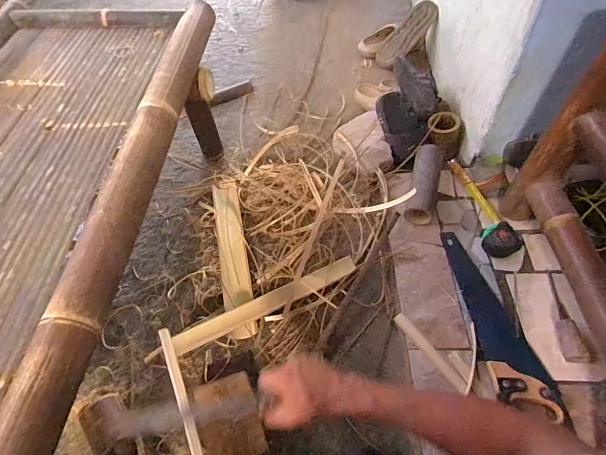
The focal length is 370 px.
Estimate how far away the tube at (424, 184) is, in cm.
98.1
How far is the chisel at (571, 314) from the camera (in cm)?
78.8
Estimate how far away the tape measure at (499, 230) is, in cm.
95.9
